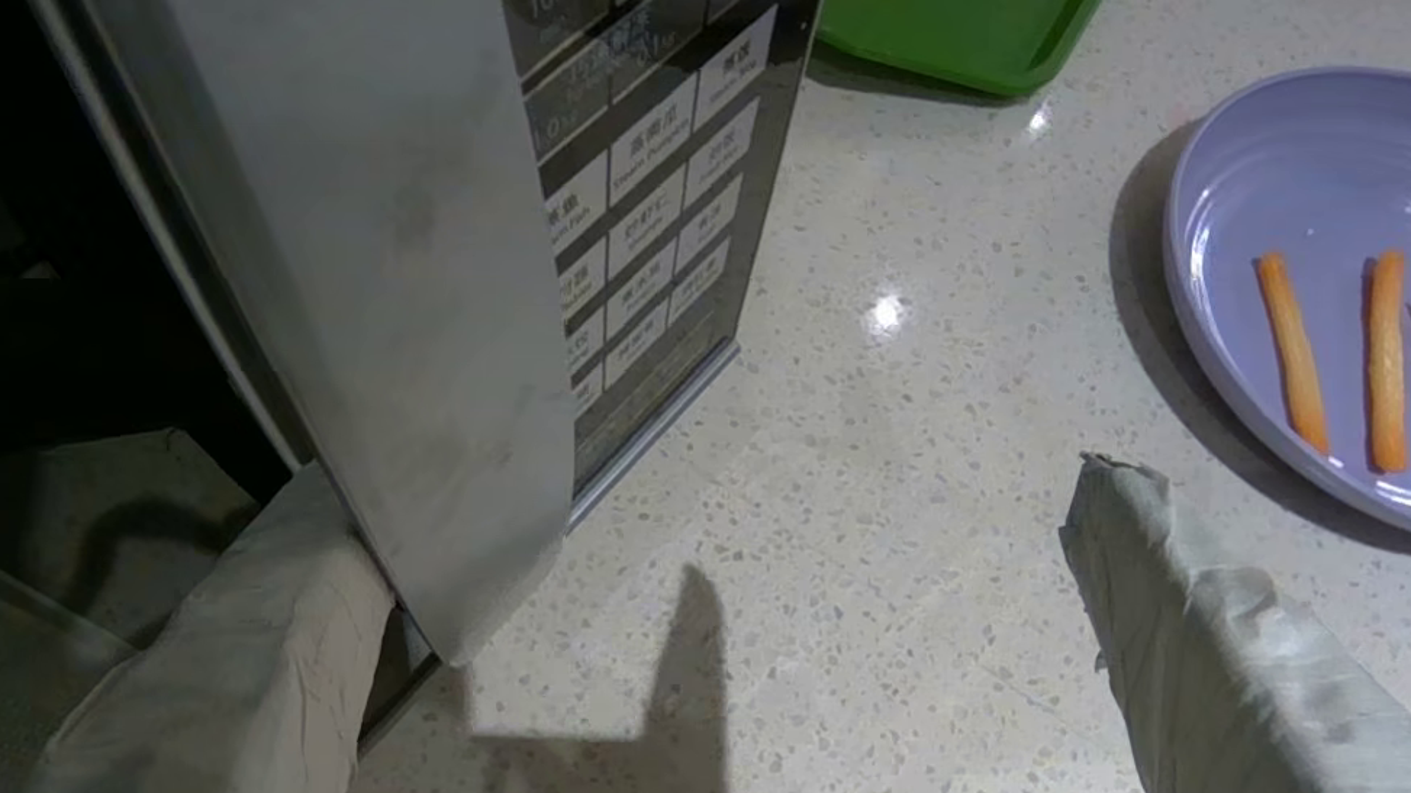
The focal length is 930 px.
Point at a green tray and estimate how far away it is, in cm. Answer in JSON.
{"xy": [989, 45], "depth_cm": 37.5}
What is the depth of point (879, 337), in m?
0.325
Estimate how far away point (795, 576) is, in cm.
28.8
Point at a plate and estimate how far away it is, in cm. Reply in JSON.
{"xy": [1318, 157], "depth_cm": 35.3}
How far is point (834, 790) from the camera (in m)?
0.265
